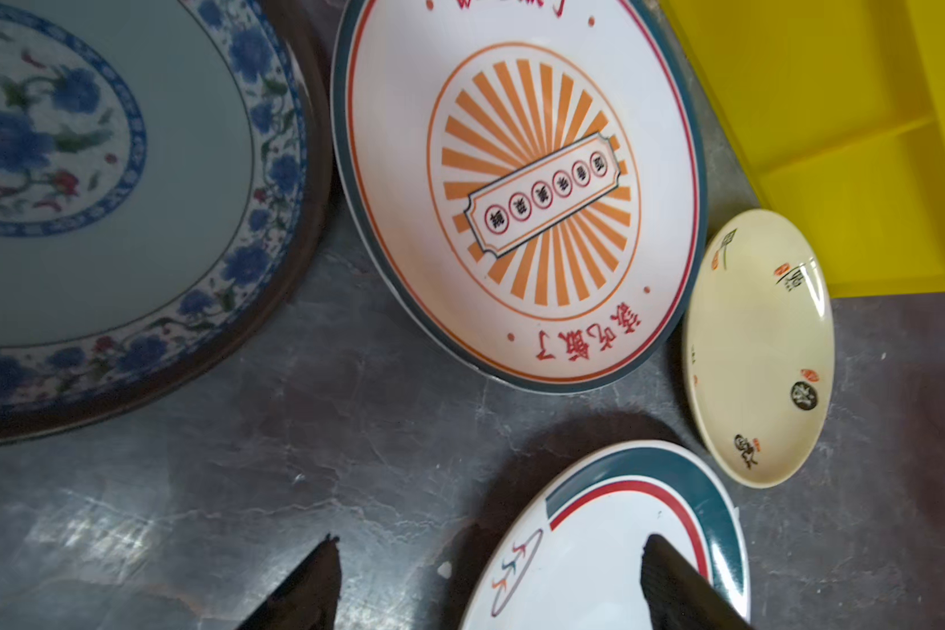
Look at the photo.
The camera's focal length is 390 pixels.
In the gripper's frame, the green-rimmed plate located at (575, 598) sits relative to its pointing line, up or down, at 9.1 centimetres down.
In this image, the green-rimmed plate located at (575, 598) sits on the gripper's right.
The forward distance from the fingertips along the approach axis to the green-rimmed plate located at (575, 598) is 4.6 centimetres.
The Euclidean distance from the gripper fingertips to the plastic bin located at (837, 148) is 25.8 centimetres.
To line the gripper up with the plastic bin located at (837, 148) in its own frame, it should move 18.5 centimetres right and 8.1 centimetres up.
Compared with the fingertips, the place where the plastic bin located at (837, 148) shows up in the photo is higher.
